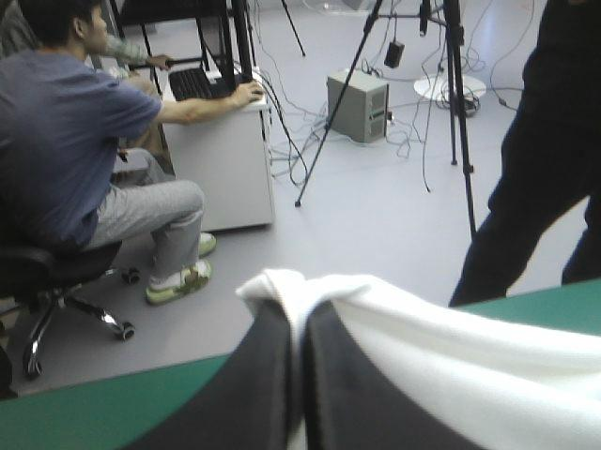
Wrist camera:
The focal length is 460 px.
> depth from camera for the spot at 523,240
112.0 cm.
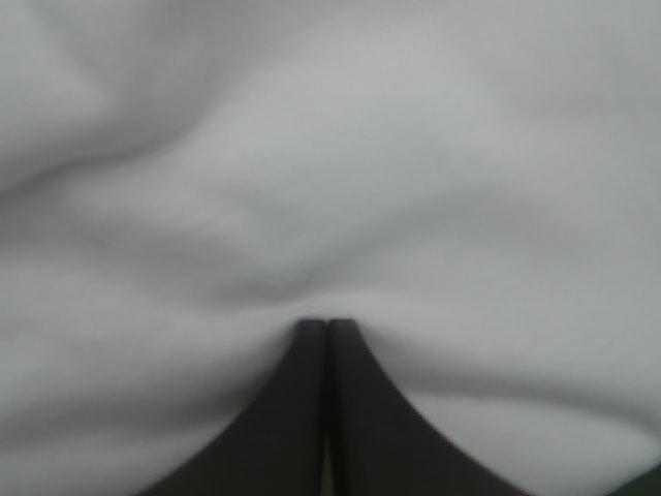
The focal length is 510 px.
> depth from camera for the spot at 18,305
11.4 cm.
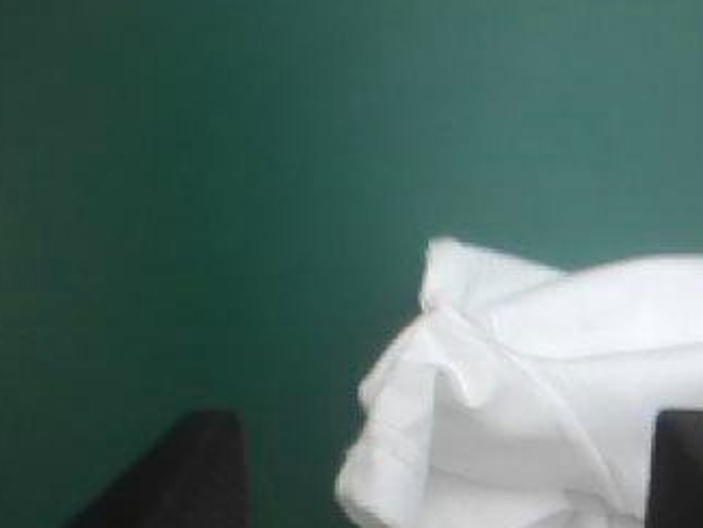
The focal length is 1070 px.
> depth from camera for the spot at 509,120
40.4 cm.
